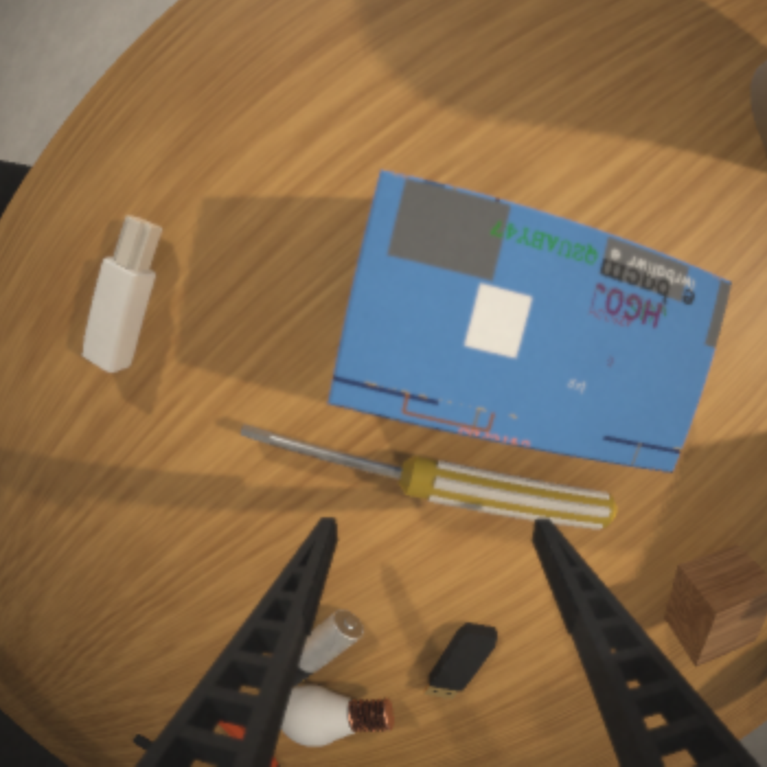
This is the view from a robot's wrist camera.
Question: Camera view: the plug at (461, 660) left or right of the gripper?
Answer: The answer is right.

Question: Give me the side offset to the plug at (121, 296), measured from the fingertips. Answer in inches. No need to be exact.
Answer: Approximately 4 in left.

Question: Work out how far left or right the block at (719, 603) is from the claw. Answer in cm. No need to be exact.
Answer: About 11 cm right, I think.

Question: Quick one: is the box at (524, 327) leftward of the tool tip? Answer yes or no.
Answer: No.

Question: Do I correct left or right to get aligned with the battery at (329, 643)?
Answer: I'd say left.

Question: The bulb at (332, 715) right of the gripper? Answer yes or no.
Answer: No.

